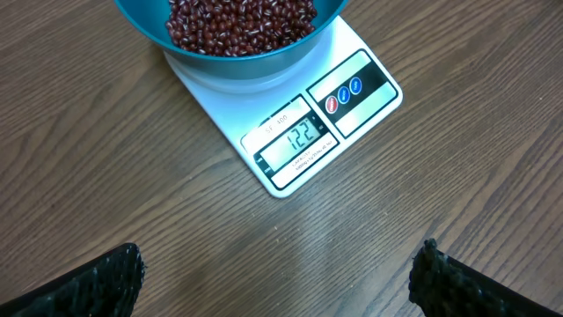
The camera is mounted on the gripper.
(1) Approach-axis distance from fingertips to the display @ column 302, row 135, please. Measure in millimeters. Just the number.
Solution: 160
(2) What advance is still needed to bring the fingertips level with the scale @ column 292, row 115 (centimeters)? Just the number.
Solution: 16.8
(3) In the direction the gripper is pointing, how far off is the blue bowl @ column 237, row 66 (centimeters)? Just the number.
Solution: 11.6
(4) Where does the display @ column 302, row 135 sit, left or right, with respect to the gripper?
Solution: right
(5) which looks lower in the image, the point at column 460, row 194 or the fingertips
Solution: The fingertips.
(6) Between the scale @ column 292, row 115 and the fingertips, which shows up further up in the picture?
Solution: The scale @ column 292, row 115.
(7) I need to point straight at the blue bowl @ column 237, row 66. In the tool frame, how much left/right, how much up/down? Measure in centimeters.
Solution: 2.8 left, 4.6 up
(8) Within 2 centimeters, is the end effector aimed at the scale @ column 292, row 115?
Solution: Yes.
